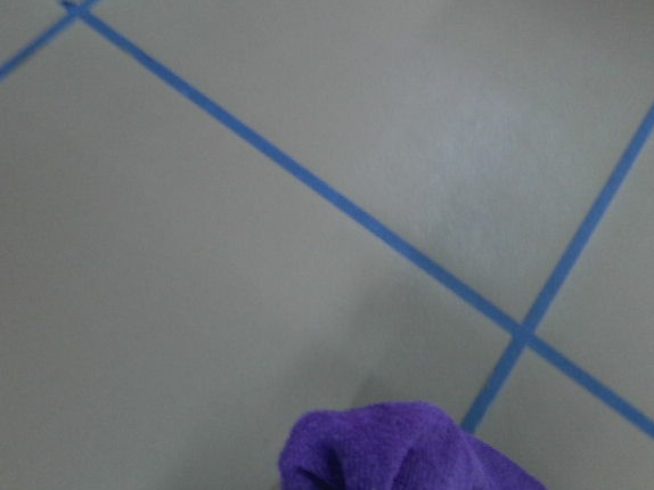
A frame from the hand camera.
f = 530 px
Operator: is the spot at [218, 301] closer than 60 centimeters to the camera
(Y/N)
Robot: Y
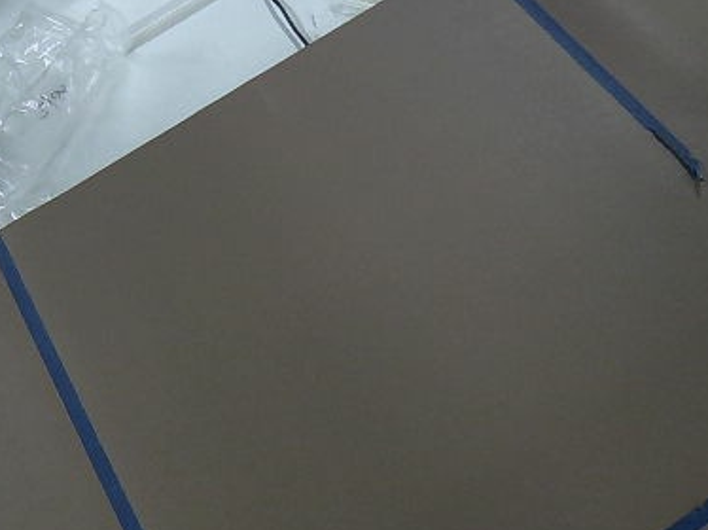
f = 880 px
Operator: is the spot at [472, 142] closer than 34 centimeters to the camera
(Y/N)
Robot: N
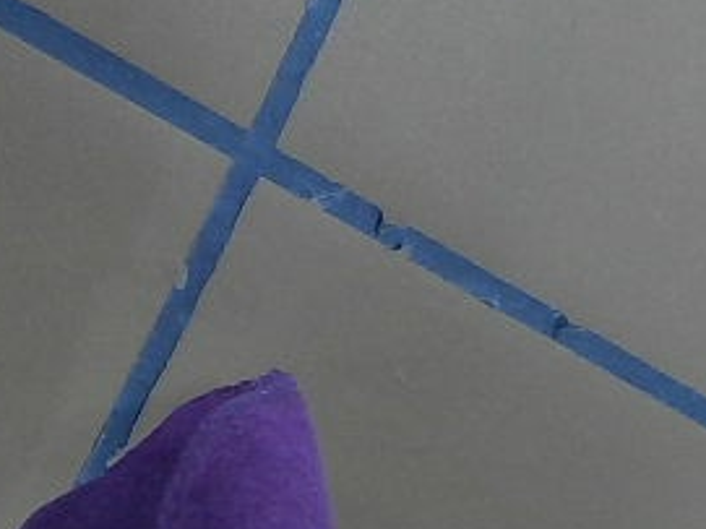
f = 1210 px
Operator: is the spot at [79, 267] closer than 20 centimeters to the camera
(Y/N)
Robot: N
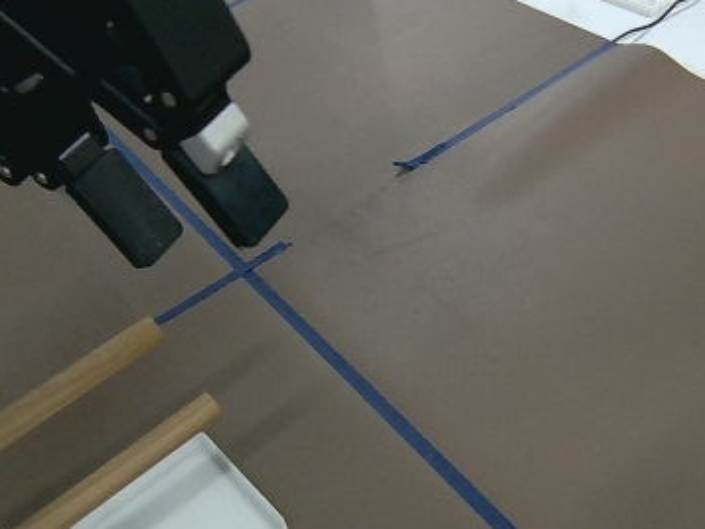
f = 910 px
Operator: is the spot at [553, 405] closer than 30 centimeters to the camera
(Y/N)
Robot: N
